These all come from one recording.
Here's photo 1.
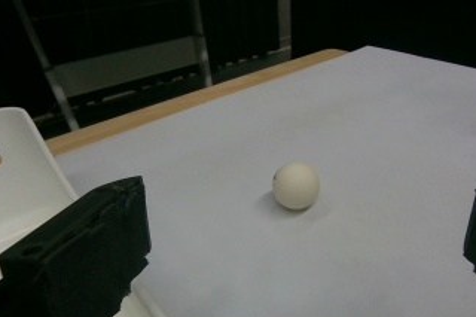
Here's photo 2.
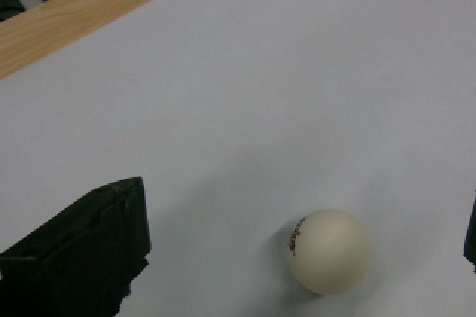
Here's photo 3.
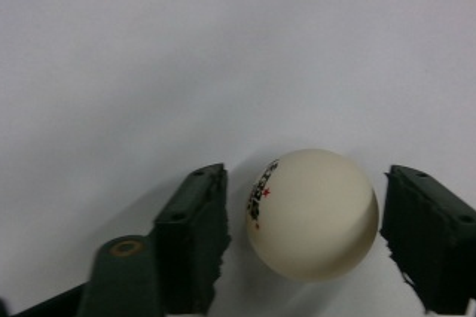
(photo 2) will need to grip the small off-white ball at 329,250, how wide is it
0.039m.
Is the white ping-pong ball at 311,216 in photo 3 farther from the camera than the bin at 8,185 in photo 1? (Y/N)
N.
